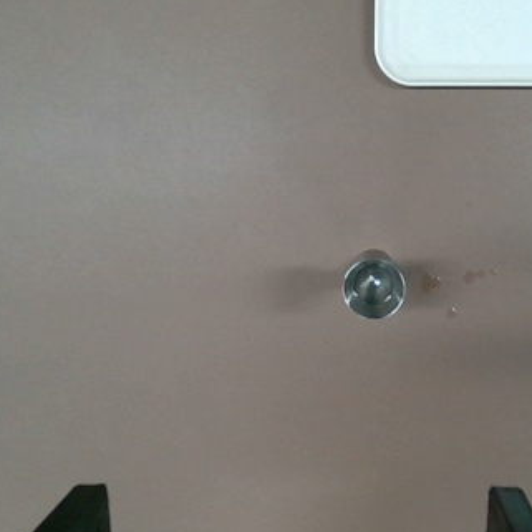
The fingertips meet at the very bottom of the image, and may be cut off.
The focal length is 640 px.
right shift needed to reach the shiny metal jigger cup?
Yes
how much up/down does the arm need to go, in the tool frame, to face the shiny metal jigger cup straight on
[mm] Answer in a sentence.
On the wrist cam picture, the shiny metal jigger cup is away from where the fingers aim, vertically, by 27 millimeters up.
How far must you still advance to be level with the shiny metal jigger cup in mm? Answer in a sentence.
The axial distance from the jaws to the shiny metal jigger cup is 384 millimeters.
